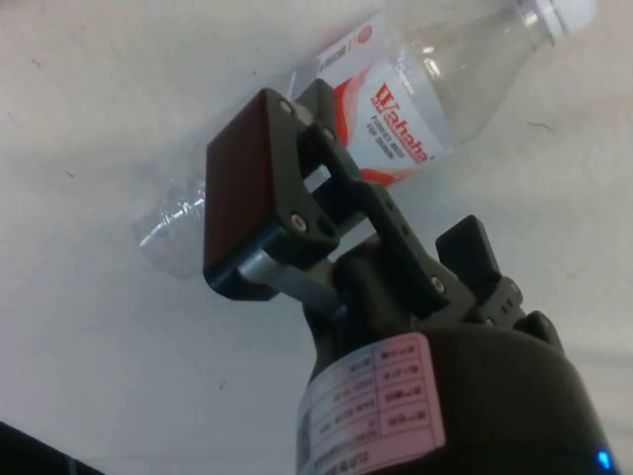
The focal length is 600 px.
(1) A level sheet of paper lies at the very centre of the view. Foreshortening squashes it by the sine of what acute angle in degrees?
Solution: 43 deg.
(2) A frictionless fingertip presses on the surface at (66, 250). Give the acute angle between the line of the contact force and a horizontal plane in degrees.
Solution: 90 deg.
